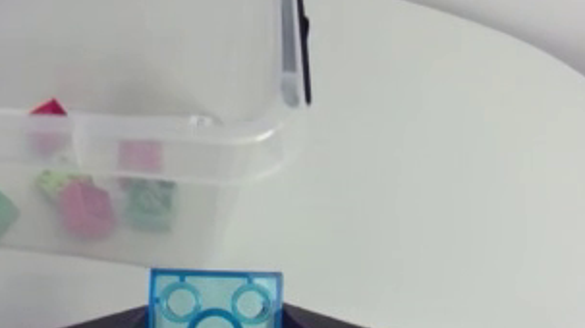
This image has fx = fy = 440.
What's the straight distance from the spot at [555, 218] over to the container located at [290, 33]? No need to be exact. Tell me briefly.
Straight line: 33 cm.
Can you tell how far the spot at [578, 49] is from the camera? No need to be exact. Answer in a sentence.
The depth is 54 cm.
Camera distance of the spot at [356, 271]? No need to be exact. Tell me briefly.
About 30 cm.
